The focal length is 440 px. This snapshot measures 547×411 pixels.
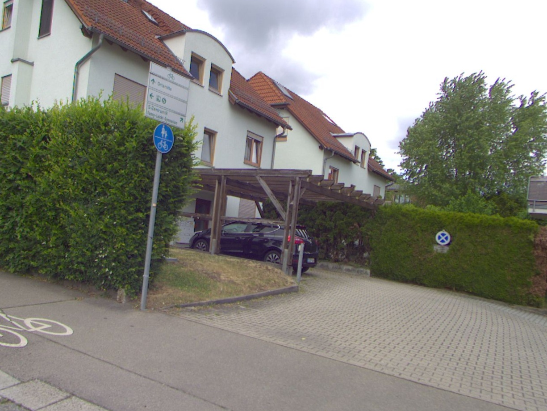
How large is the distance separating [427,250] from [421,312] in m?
5.38

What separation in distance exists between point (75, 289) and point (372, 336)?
4.98 metres

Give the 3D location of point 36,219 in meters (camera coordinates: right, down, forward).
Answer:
(-3.99, 0.22, 7.04)

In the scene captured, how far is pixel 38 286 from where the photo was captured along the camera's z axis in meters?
7.11

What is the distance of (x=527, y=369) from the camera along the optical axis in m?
6.21

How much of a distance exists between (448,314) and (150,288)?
6.63 meters

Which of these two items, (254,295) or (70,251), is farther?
(254,295)

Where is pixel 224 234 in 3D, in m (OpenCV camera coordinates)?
(-1.49, 0.83, 13.27)

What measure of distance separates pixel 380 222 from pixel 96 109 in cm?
1102

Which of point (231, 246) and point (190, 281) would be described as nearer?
point (190, 281)

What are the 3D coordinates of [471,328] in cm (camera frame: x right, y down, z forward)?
(372, 226, 869)

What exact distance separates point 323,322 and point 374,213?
877 cm

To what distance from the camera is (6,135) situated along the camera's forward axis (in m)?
7.63

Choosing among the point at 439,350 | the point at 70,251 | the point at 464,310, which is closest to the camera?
the point at 439,350

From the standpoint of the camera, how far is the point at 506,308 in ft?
41.3

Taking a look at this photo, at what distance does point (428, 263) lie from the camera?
1467 centimetres

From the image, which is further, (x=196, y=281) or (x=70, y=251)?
(x=196, y=281)

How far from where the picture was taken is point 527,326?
10.2m

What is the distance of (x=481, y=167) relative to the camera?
41331mm

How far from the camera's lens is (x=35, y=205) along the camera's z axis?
7149mm

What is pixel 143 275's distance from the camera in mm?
6935

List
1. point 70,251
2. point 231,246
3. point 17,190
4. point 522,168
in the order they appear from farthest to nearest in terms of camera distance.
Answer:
point 522,168 → point 231,246 → point 17,190 → point 70,251

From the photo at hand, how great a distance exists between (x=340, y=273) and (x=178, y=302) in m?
9.75
